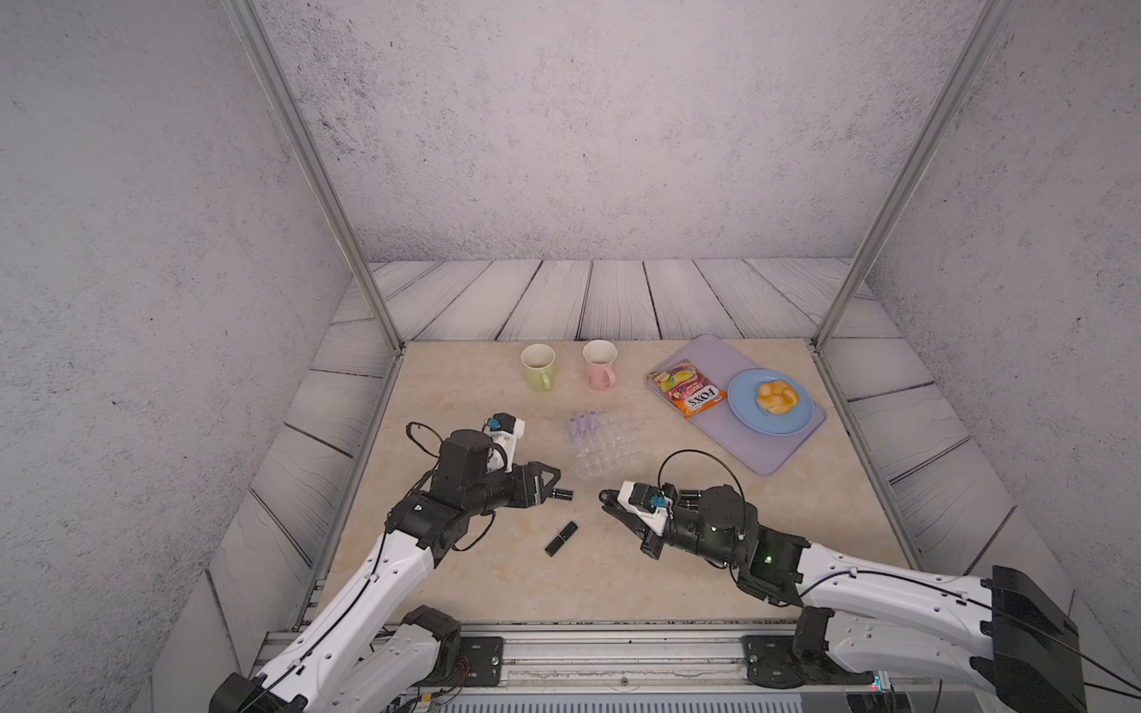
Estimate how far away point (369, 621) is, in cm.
46.0
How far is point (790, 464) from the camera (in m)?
0.987
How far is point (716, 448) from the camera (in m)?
1.016
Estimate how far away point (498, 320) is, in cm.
122.2
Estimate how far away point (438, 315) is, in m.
1.205
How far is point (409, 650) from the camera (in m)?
0.595
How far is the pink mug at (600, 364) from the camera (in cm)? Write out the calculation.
True size ≈ 12.8 cm
Endpoints: (600, 338), (600, 391)
Size in pixels = 391 − 338 = 53 px
Focal length ≈ 450 px
Depth = focal length × true size / size in pixels = 450 × 12.8 / 53 = 108.7 cm
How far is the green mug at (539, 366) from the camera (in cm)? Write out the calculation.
True size ≈ 12.5 cm
Endpoints: (539, 341), (539, 391)
Size in pixels = 391 − 341 = 50 px
Depth = focal length × true size / size in pixels = 450 × 12.5 / 50 = 112.5 cm
